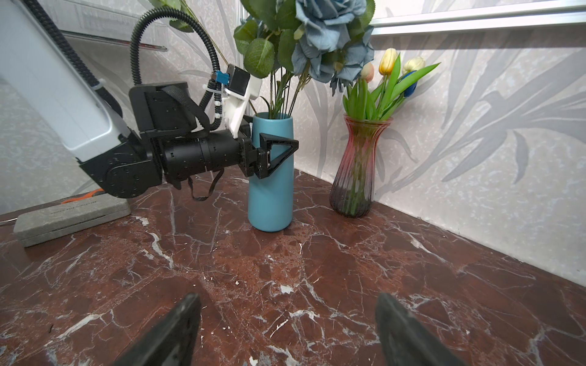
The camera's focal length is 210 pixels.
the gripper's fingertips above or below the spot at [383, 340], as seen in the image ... above
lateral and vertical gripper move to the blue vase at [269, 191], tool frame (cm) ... left 3, down 10
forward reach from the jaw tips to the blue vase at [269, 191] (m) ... 0.28
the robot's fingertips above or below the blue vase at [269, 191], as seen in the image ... below
